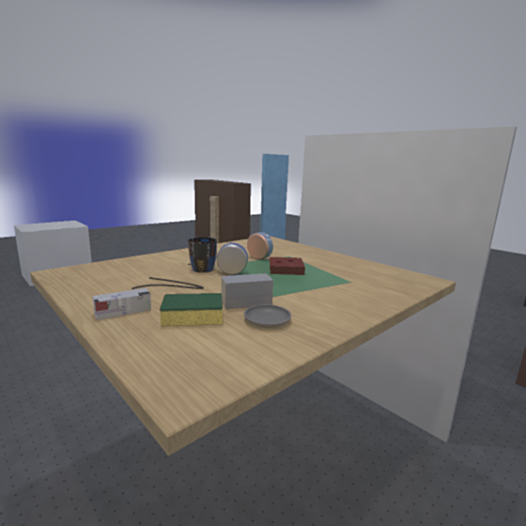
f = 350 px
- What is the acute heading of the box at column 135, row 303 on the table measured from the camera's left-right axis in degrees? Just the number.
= 32
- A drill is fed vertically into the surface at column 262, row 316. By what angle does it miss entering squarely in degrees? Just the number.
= 1
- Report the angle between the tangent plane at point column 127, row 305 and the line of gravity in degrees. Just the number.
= 0
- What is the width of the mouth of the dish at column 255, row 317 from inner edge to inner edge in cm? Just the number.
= 9
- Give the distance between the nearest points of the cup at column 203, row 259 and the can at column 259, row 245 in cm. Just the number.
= 15
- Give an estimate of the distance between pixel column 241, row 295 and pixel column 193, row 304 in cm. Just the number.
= 12
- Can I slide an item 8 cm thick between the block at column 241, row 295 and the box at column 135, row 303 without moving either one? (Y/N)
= Y
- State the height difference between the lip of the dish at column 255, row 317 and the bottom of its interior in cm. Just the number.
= 1
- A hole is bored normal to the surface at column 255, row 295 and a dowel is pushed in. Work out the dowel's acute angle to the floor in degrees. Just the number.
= 0
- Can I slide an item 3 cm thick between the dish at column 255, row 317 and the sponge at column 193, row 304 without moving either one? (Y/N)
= Y
